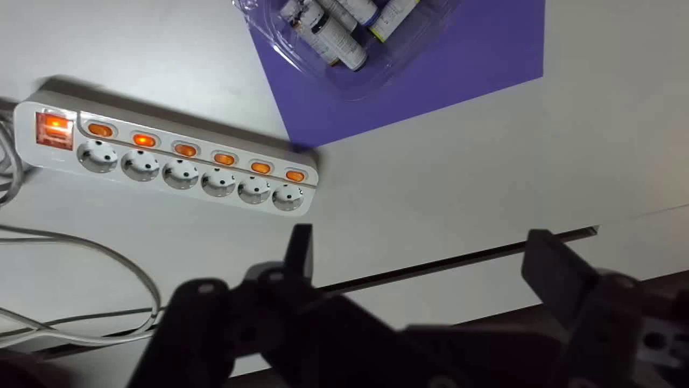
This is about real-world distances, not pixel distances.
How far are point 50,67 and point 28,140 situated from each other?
3.09 inches

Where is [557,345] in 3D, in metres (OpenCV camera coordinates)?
(0.047, 0.033, 0.088)

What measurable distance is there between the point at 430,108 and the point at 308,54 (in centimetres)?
16.9

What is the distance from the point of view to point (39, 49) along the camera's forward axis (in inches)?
15.58

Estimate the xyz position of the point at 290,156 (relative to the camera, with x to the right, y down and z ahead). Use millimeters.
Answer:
(-68, -48, 481)

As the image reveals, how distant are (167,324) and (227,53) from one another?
39.1cm

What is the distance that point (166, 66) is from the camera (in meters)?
0.424

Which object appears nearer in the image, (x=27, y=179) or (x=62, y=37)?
(x=62, y=37)

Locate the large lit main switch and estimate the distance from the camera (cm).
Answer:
[54,130], 40.2 cm

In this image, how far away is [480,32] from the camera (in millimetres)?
460

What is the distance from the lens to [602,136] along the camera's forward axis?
0.572m

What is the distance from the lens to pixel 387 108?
490 millimetres

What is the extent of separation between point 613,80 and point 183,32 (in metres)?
0.538

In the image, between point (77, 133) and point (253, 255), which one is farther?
point (253, 255)

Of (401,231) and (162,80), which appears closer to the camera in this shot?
(162,80)

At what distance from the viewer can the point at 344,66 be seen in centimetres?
45.2

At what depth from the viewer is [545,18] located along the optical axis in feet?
1.529

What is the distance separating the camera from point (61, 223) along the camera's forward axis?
50.0cm
